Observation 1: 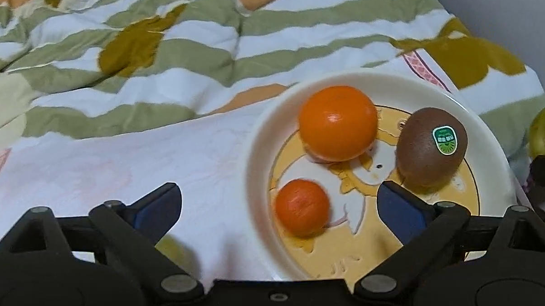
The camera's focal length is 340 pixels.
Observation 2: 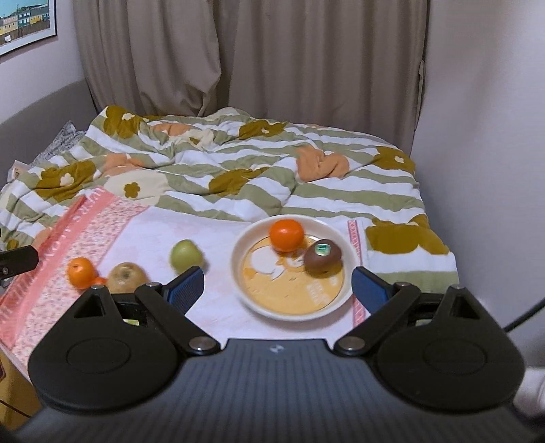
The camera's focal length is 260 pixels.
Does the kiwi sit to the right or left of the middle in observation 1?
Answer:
right
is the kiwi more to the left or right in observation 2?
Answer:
left
